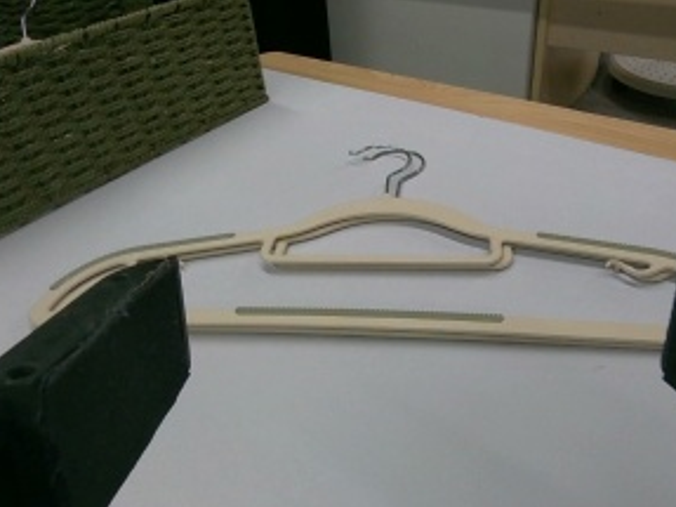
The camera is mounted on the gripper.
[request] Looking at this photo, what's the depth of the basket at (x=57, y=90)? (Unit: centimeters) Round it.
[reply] 40
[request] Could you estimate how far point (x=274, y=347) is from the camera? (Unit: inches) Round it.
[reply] 11
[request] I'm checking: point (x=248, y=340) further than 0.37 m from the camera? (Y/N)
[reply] N.
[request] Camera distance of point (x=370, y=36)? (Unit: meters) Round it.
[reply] 1.66
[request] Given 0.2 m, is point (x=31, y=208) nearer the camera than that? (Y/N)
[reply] N.
